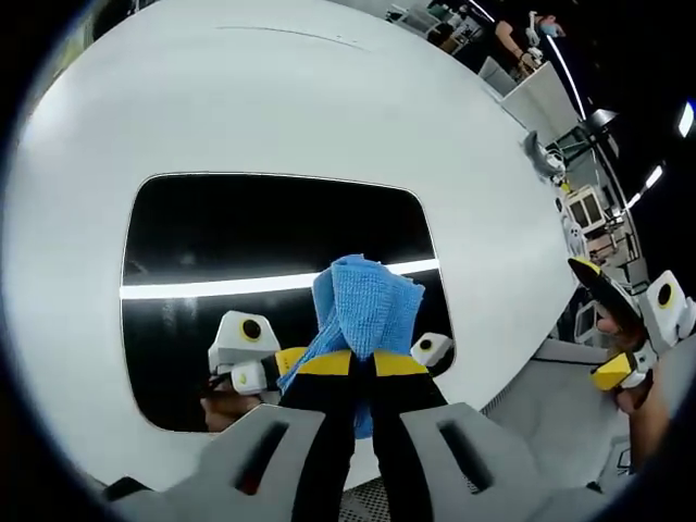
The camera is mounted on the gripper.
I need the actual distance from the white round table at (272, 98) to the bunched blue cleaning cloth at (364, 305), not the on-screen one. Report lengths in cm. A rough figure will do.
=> I'd say 22 cm.
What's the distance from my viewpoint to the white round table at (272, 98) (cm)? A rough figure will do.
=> Around 18 cm.
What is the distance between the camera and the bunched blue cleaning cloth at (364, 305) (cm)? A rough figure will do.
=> Estimated at 12 cm.
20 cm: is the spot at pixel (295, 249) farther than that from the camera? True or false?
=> false
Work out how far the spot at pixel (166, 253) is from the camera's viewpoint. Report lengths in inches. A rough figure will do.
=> Its depth is about 4 in.
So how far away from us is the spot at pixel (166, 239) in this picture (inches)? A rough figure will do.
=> Roughly 4 in.
